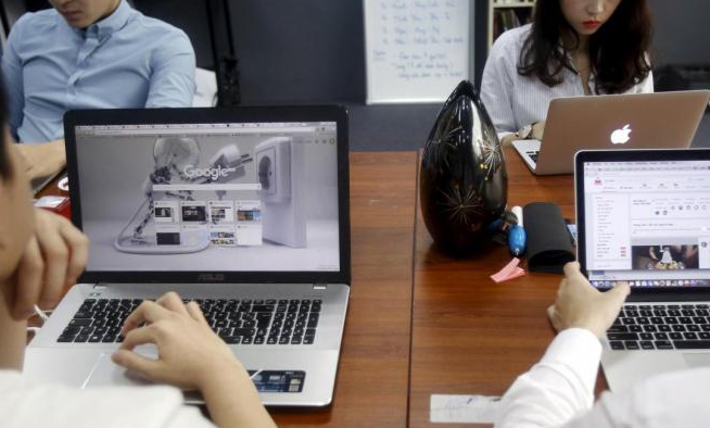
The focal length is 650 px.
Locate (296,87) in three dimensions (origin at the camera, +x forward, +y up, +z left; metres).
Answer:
(4.11, 0.80, 0.37)

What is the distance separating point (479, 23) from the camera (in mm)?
3876

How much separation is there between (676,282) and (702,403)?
52 centimetres

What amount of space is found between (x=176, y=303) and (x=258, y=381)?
0.16 meters

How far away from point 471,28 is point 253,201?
315 centimetres

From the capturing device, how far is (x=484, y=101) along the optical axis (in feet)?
6.78

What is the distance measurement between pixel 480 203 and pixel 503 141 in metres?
0.64

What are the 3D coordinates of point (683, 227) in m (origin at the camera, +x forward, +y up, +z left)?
(1.05, -0.02, -0.53)

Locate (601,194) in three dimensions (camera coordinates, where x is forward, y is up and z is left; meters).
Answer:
(1.06, 0.03, -0.40)

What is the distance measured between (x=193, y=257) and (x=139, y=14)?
4.07 ft

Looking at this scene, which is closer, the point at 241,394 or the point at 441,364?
the point at 241,394

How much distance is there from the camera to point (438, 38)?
3920 millimetres

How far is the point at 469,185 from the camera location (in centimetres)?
116

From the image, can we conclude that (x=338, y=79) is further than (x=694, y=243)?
Yes

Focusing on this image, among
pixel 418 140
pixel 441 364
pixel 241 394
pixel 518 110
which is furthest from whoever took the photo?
pixel 418 140

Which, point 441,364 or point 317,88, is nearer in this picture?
point 441,364

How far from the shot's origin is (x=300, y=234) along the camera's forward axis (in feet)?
3.53

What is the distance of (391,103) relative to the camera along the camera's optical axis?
4065mm

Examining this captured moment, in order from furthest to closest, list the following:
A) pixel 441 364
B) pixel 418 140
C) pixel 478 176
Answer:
1. pixel 418 140
2. pixel 478 176
3. pixel 441 364

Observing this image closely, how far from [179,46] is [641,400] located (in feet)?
5.68

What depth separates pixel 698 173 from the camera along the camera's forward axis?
1.05 meters

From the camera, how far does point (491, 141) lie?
1.19m

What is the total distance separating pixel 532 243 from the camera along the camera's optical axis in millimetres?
1192
